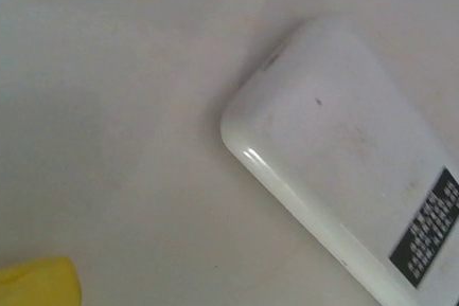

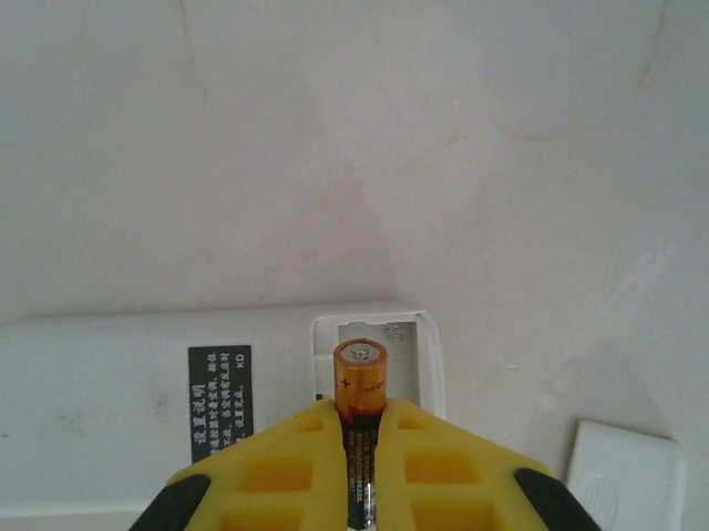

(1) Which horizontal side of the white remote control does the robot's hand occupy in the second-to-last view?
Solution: left
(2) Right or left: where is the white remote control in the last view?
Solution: left
